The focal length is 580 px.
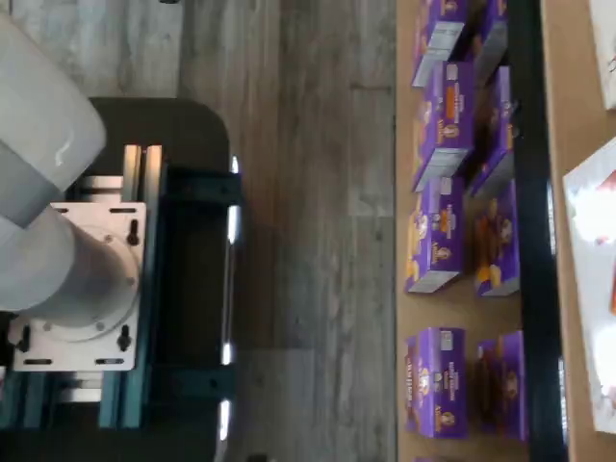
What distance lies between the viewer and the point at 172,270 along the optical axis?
0.728m

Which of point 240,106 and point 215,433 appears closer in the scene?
point 215,433

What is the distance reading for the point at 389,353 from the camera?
1.039 metres

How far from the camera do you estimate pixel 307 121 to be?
1.150 m

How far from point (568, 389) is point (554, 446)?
0.040 meters

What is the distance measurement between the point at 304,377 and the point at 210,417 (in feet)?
1.178

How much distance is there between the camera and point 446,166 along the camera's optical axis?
2.963 feet

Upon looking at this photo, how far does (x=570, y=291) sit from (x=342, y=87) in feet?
2.993

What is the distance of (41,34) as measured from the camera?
46.89 inches

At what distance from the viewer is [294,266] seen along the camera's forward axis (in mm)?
1076

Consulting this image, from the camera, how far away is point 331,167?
1.125 meters

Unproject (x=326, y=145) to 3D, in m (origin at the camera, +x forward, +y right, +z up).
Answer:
(1.137, 0.021, 0.188)

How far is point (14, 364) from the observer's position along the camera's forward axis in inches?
24.69

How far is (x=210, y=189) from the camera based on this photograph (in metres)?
0.726

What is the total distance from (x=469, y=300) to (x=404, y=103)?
0.385m

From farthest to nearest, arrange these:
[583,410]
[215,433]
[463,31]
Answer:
[463,31] > [215,433] > [583,410]

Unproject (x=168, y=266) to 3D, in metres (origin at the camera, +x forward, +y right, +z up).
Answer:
(0.730, -0.185, -0.031)

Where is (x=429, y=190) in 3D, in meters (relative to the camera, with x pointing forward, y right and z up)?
(0.827, 0.162, 0.073)

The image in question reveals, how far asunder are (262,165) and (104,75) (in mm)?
370

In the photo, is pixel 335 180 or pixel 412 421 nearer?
pixel 412 421

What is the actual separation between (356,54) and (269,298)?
0.530m

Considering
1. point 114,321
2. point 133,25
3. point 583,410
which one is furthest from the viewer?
point 133,25

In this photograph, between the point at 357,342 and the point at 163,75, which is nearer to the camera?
the point at 357,342
